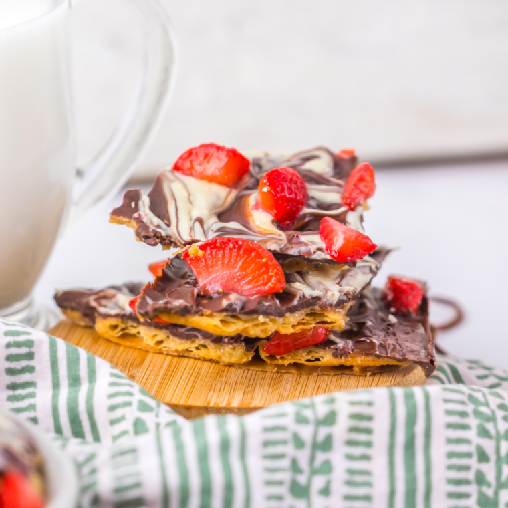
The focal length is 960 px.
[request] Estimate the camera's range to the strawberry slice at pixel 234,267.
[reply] 276 mm
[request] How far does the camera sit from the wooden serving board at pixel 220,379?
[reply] 286 mm
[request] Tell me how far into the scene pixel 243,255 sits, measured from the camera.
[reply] 274 mm
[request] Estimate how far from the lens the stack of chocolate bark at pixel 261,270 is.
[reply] 275 mm
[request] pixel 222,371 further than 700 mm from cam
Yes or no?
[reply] no
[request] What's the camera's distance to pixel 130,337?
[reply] 305 mm
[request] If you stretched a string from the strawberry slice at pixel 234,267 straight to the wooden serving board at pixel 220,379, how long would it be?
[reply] 35 mm
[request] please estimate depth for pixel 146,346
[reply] 301 mm
